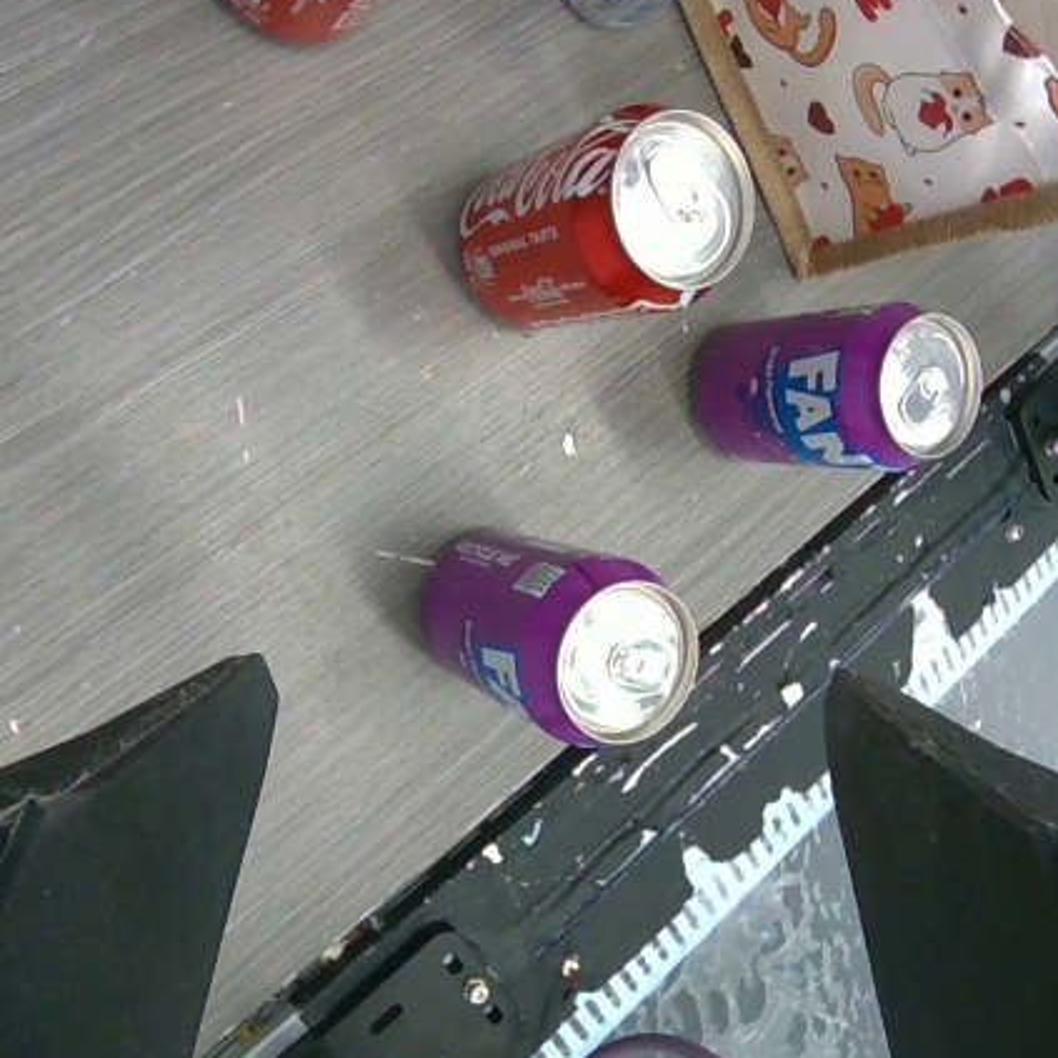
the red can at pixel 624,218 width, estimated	5.8 cm.
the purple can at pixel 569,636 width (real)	5.8 cm.
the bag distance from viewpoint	36.8 cm.
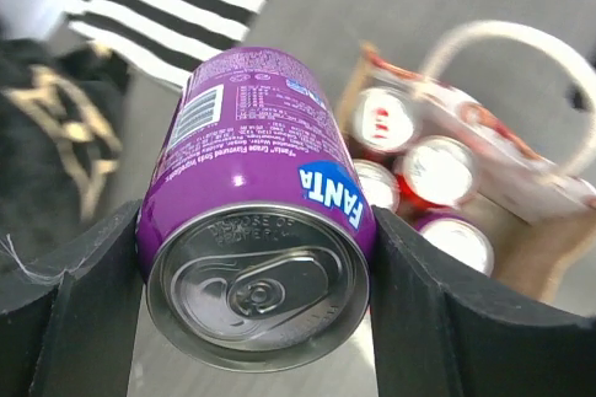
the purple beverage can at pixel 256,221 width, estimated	5.9 cm.
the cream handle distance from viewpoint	29.9 cm.
